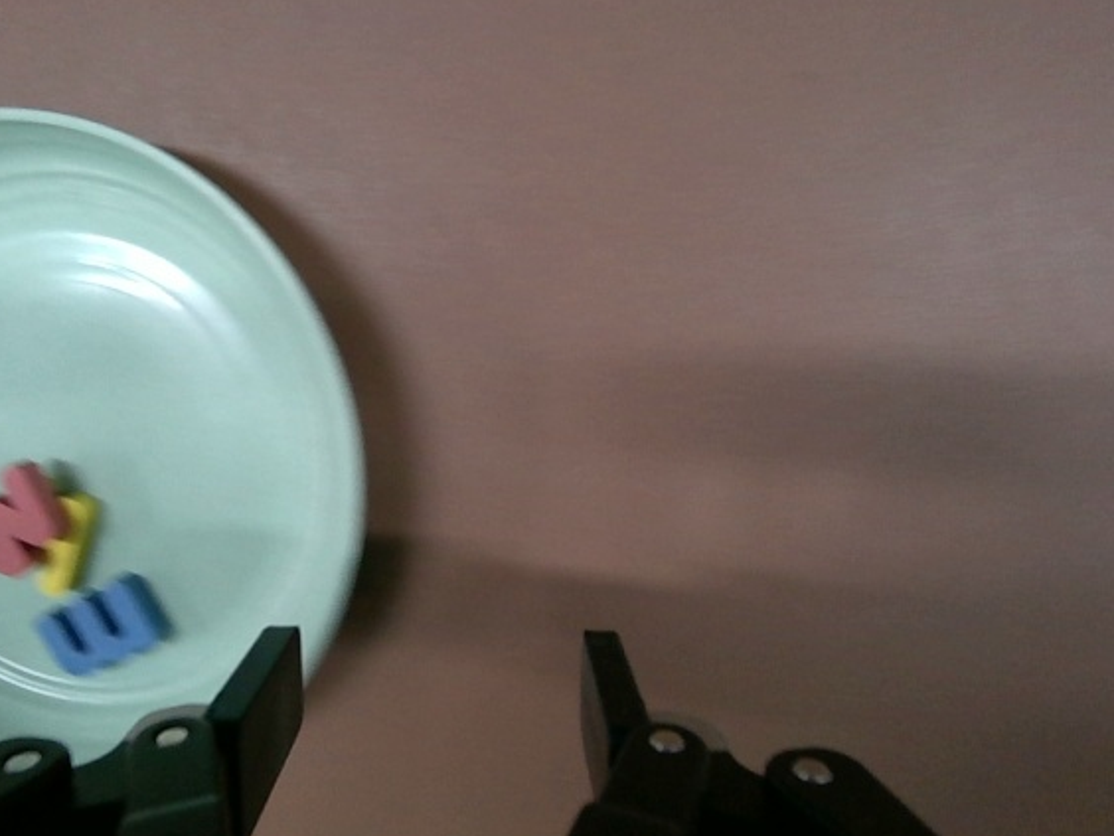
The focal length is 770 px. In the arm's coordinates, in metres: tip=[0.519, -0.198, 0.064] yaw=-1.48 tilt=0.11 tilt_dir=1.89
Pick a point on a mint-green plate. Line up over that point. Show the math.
Mint-green plate: at (68, 301)
Spot straight below the gripper: (479, 576)
Gap right in the picture ≈ -0.125 m
Gap up in the picture ≈ 0.086 m
Picture right, in the arm's axes = (cos(yaw), sin(yaw)) = (cos(-1.48), sin(-1.48)) = (0.091, -0.996)
Picture up, in the arm's axes = (-sin(yaw), cos(yaw)) = (0.996, 0.091)
Move = gap right × picture right + gap up × picture up = -0.125 × (0.091, -0.996) + 0.086 × (0.996, 0.091) = (0.074, 0.132) m
New position = tip + move = (0.519, -0.198) + (0.074, 0.132) = (0.593, -0.066) m
Distance to move = √(0.074² + 0.132²) = 0.151 m
Already lined up (within 0.02 m)? 0.151 ≥ 0.02, so no
